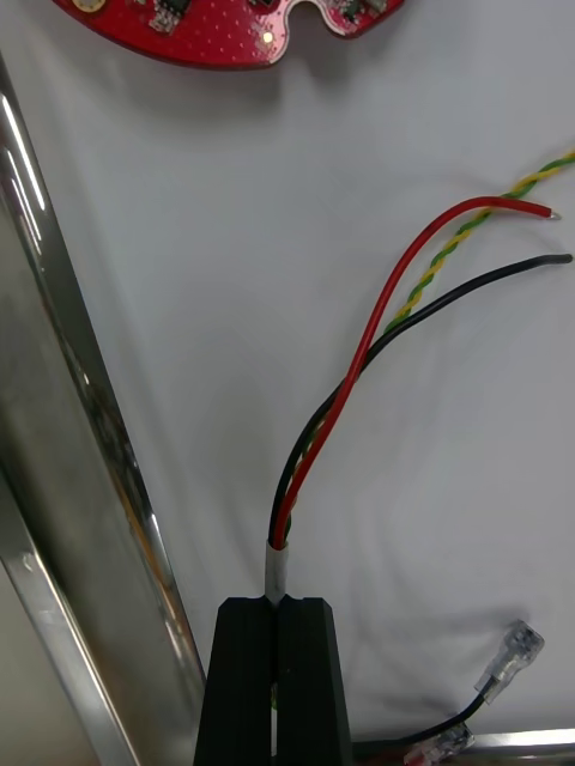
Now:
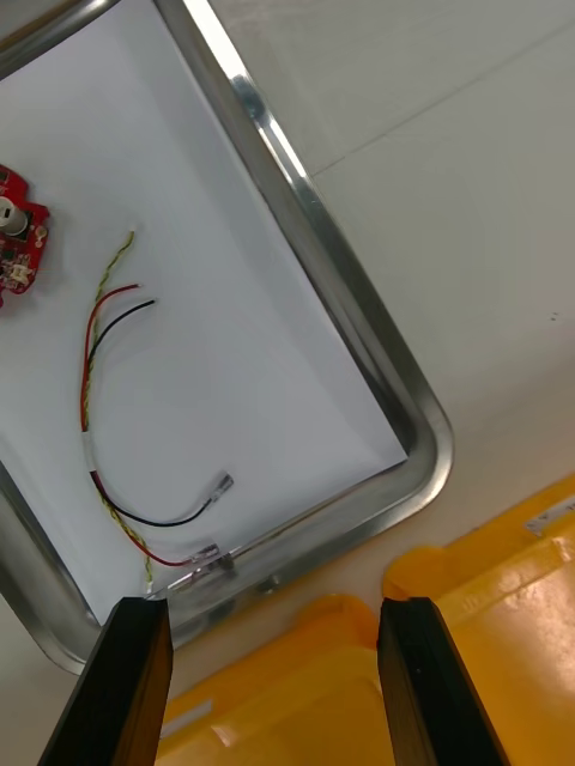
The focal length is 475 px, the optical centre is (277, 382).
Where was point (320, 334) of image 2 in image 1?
out of view
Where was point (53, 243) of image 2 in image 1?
out of view
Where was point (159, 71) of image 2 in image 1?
out of view
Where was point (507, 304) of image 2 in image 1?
out of view
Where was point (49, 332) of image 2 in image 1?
[350, 181]
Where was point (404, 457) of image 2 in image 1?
out of view
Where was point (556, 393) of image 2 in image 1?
out of view
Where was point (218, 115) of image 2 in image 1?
out of view
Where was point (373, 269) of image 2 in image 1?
out of view
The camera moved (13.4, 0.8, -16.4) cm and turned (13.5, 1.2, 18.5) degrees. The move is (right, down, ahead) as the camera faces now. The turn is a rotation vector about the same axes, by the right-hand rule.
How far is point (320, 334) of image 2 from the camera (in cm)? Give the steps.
Same point in image 1: out of view, so can't triangulate
Depth: about 27.3 cm
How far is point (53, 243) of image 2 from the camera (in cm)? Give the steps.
Same point in image 1: out of view, so can't triangulate
Depth: about 26.6 cm
